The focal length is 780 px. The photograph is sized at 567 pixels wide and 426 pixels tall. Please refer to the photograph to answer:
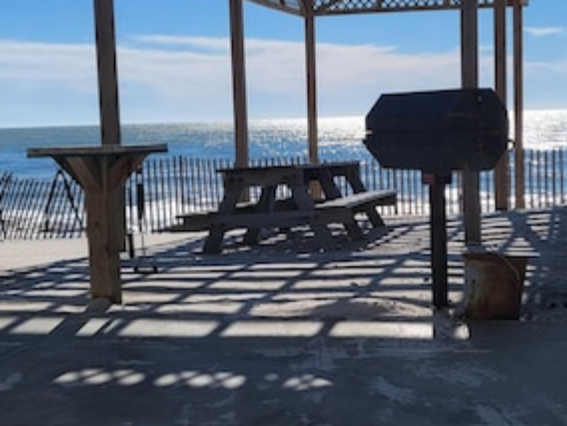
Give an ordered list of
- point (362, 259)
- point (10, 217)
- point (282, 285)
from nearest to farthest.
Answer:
1. point (282, 285)
2. point (362, 259)
3. point (10, 217)

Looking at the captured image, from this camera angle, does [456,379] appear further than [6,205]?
No

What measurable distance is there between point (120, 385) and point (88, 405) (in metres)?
0.26

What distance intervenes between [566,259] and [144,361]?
421cm

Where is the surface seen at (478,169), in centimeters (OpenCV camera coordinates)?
(110, -25, 432)

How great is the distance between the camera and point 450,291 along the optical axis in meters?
5.19

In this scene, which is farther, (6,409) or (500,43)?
(500,43)

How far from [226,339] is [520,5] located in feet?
28.8

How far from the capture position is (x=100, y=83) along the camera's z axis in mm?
7811

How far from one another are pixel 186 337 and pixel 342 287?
5.27 feet

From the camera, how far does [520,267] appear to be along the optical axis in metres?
4.50

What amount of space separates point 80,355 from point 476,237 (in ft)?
14.5

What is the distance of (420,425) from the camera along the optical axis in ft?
9.45

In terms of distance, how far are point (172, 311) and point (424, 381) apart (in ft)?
6.84

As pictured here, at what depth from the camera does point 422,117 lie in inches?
166

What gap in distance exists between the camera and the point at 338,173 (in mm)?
9815

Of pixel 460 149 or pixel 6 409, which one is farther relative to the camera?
pixel 460 149

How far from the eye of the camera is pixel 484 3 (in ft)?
40.0

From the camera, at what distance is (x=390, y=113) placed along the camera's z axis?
4295mm

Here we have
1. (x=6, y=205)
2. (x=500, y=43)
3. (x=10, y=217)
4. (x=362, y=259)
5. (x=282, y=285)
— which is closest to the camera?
(x=282, y=285)

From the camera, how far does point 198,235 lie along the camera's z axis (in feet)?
35.7

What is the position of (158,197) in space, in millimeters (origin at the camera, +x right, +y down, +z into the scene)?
(-3775, -517, 24048)

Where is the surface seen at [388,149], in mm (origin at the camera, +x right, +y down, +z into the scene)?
(588, -359, 4306)
